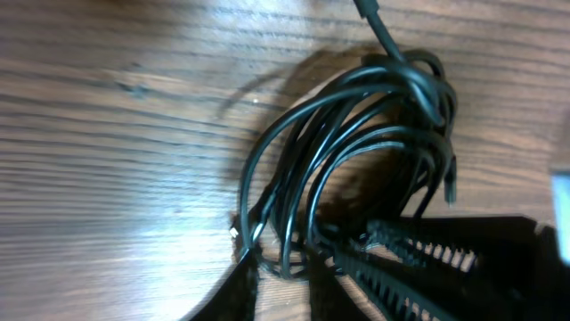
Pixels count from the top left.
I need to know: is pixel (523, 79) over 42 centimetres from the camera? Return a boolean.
false
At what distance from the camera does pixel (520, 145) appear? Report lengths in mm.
212 millimetres
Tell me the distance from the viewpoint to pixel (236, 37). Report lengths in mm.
116 millimetres
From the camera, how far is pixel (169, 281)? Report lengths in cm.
17 centimetres
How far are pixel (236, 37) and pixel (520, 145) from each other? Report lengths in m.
0.22 metres
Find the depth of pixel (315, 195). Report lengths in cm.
15 centimetres
